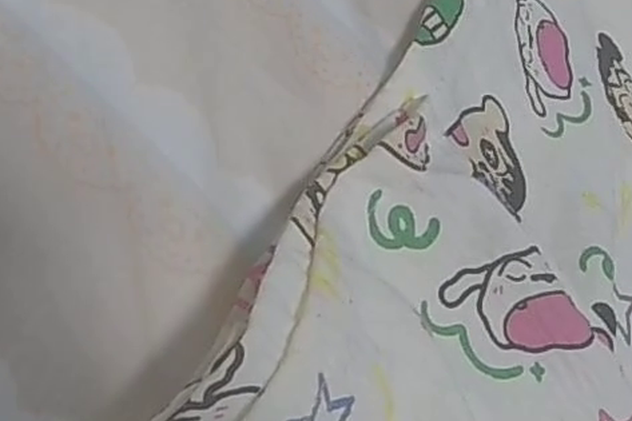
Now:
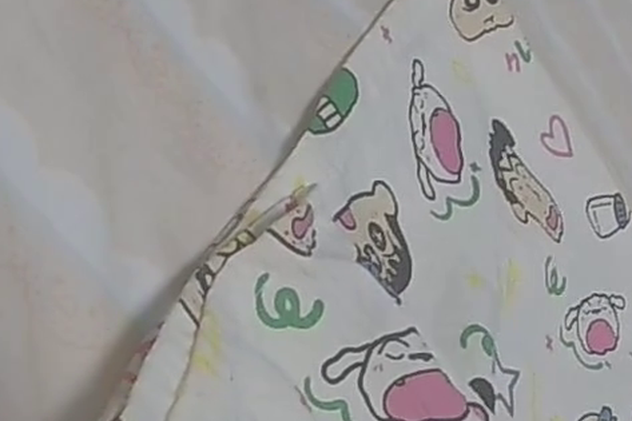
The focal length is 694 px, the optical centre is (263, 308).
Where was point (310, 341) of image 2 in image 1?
[426, 262]
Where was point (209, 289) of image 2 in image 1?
[321, 207]
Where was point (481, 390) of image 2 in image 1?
[604, 315]
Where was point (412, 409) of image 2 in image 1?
[534, 334]
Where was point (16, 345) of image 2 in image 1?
[122, 271]
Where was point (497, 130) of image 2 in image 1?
[604, 44]
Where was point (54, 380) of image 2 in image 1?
[162, 307]
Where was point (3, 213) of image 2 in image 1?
[101, 132]
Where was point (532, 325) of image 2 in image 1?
out of view
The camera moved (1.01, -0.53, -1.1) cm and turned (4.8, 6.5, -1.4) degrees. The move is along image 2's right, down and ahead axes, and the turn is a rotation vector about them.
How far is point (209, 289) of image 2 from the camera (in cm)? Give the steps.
In image 1: (321, 207)
Lens distortion: small
With the camera's turn undone = (321, 207) rotated by (-4.8, -6.5, 1.4) degrees = (244, 267)
Disparity in x = 244 − 209 = 35 px
Pixels from centre = 244 − 263 = -19 px
Depth = (focal length × move right − pixels from centre × move ahead) / disparity = (694 × 1.01 − (-19) × (-1.1)) / 35 = (700.94 − 20.9) / 35 = 680.04 / 35 = 19.4 cm
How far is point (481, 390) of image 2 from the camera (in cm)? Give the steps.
In image 1: (604, 315)
Lens distortion: too large to triangulate
Estimated depth ≈ 25.6 cm
